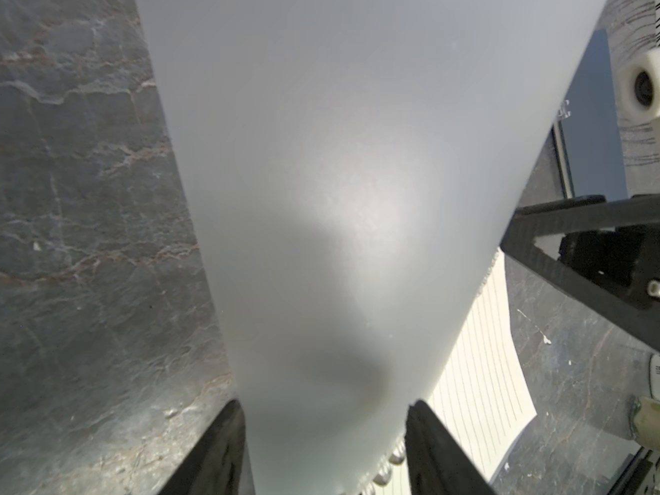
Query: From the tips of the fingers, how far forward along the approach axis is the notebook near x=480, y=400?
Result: 9.4 cm
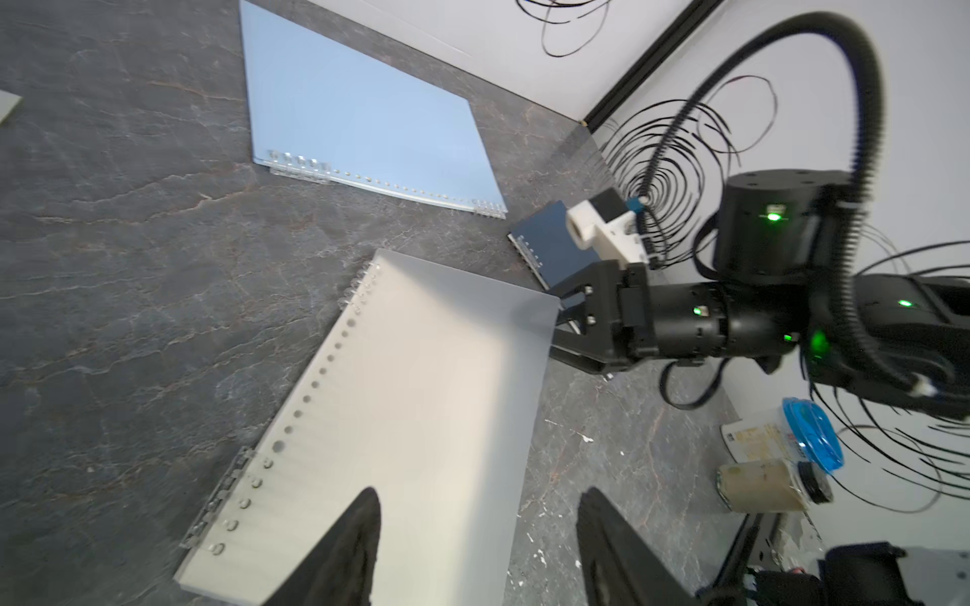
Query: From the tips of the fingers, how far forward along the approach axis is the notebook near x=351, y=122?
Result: 31.1 cm
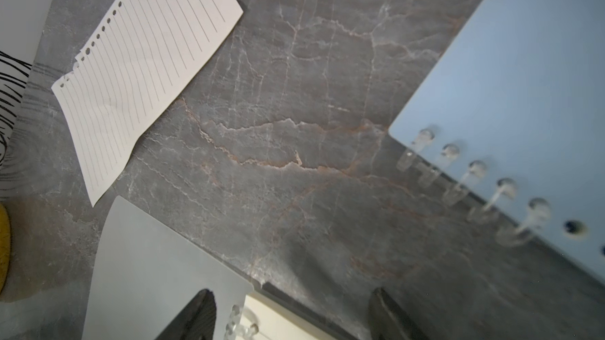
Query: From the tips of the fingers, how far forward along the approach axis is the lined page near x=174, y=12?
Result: 14.3 cm
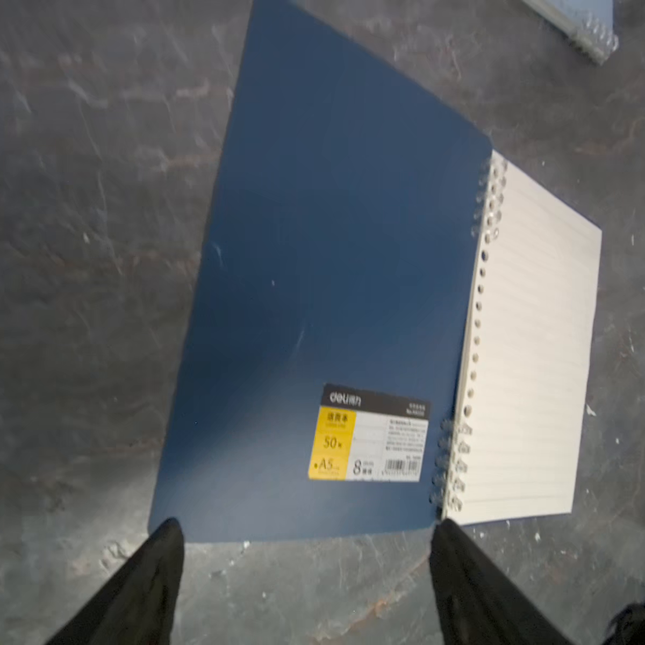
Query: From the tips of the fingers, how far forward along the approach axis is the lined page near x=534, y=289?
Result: 16.5 cm
